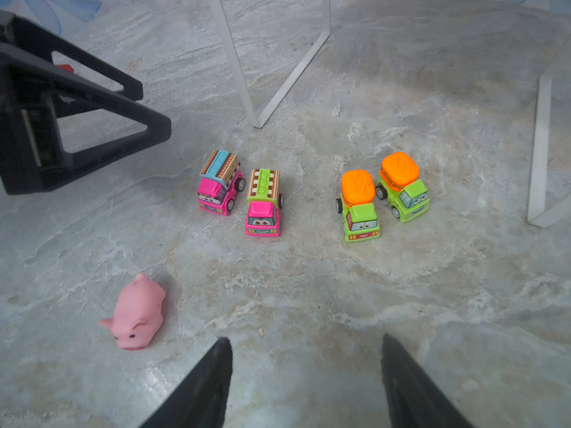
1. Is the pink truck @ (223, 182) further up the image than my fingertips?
yes
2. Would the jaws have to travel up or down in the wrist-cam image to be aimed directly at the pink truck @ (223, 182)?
up
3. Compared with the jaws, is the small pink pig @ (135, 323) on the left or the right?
left
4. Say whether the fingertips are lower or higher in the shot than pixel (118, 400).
higher
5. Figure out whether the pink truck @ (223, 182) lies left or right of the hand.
left
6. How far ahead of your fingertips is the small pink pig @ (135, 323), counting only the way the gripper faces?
5.6 cm
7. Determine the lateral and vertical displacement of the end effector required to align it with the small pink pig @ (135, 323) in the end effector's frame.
left 11.6 cm, down 5.2 cm
